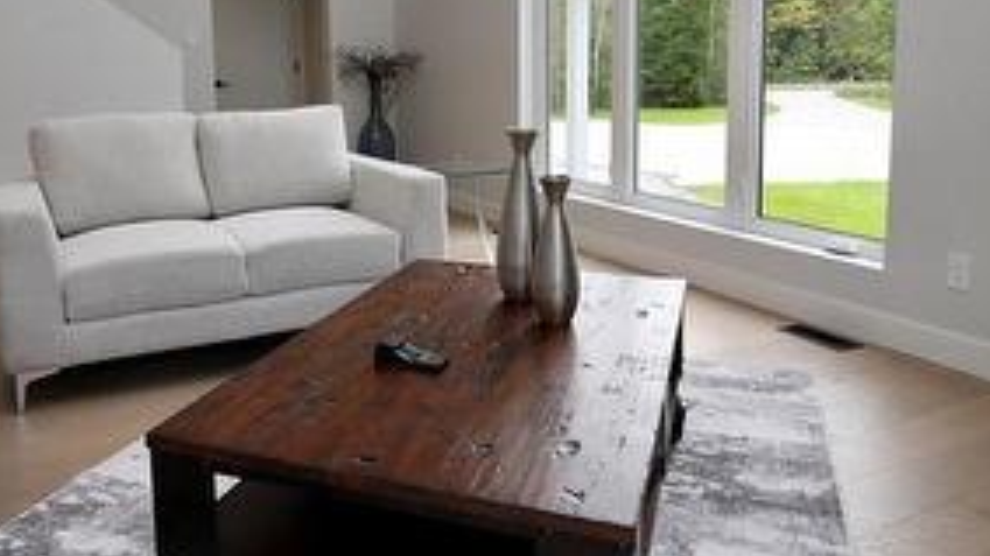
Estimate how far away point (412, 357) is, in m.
1.555
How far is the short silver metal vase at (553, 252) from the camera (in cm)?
175.8
